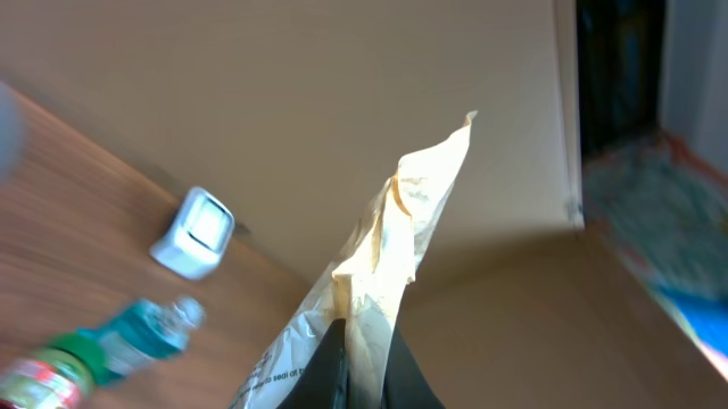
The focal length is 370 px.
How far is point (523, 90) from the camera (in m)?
0.68
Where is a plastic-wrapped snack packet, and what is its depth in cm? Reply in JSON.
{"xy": [357, 290], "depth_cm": 7.9}
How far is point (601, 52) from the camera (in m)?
2.47
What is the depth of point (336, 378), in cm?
6.2
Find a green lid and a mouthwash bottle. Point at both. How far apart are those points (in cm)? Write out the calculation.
Green lid: pixel (72, 342), depth ~ 38.2 cm
Mouthwash bottle: pixel (142, 336), depth ~ 39.0 cm
Gap across the image ~ 7.0 cm
Depth gap = 39.0 - 38.2 = 0.8 cm
Distance = sqrt(gap across the image**2 + depth gap**2) = sqrt(7.0**2 + 0.8**2) = 7.0 cm
